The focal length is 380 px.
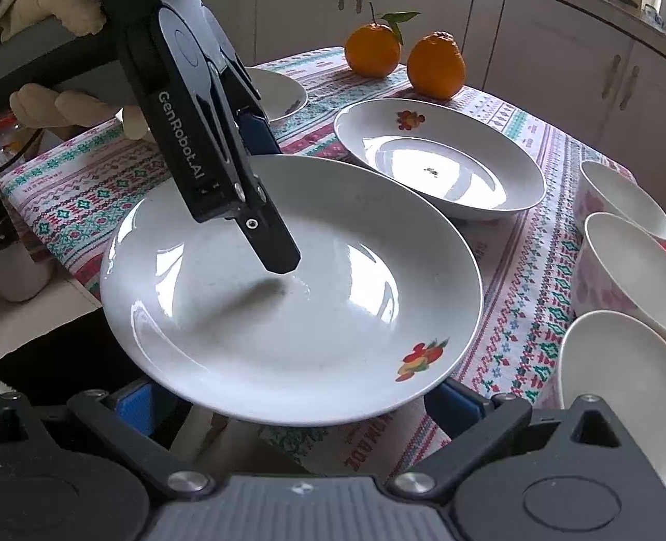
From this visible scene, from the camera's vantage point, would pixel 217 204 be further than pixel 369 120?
No

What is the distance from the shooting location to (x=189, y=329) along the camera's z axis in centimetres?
14.8

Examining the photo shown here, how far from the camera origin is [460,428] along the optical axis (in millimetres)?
101

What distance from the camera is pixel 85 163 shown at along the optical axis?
0.271 metres

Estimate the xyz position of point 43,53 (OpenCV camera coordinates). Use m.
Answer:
(-0.139, -0.110, 0.127)

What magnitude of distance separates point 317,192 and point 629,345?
0.189 m

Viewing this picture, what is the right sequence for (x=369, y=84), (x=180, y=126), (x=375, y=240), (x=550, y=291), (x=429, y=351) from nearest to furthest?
(x=180, y=126) → (x=429, y=351) → (x=375, y=240) → (x=550, y=291) → (x=369, y=84)

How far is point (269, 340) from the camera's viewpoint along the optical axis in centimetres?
15.8

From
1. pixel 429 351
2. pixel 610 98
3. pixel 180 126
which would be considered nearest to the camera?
pixel 180 126

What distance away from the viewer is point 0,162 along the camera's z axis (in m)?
0.789

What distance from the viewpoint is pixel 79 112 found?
0.147m

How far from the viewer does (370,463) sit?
0.467 ft

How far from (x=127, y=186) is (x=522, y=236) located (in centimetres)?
30.2

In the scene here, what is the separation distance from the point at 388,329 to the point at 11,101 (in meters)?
0.227

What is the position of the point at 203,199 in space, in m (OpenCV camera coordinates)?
(-0.046, -0.026, 0.131)

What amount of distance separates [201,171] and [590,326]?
0.175 metres

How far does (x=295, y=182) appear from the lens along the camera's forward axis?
0.700ft

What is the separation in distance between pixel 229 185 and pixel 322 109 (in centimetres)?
29.1

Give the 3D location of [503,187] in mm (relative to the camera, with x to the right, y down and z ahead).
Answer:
(149, -72, 307)

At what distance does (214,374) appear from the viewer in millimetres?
135

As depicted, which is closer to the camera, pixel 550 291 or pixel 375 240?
pixel 375 240

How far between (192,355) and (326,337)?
56 mm

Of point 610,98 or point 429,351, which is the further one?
point 610,98
